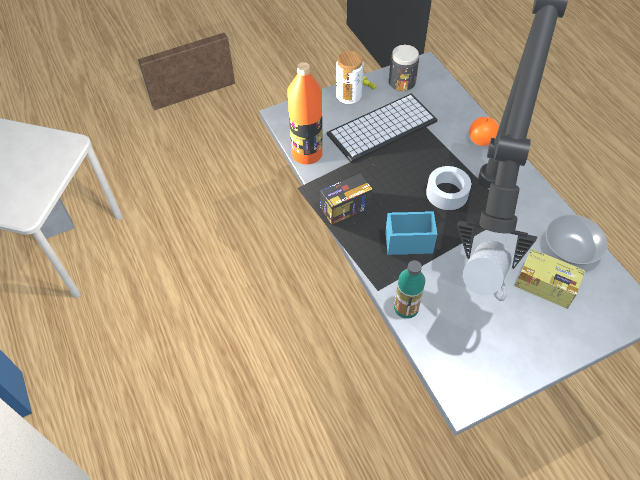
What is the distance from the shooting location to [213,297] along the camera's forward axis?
2468mm

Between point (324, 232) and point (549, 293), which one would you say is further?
point (324, 232)

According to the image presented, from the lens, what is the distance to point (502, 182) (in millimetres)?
1248

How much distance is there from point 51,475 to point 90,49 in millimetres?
2305

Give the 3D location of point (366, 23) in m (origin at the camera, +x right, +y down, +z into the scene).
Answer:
(0.226, -1.053, 3.155)

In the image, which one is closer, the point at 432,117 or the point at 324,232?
the point at 432,117

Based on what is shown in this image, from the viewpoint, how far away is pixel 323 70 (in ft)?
10.450

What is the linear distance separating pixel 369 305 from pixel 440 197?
0.844 m

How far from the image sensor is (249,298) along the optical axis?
2463mm

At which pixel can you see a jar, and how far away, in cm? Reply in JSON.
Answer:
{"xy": [349, 77], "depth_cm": 185.7}

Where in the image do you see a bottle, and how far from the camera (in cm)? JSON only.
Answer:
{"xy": [409, 291], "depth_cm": 143.4}

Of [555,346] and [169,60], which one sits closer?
[555,346]

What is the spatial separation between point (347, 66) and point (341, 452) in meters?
1.226

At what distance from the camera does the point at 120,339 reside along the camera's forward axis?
2.373m

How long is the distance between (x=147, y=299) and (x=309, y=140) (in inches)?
42.59

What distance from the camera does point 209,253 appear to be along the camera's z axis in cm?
258.2

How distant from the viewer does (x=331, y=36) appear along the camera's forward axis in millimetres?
3331

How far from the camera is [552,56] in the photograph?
322.3cm

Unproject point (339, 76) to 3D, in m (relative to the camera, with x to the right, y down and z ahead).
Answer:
(0.056, -0.472, 1.872)
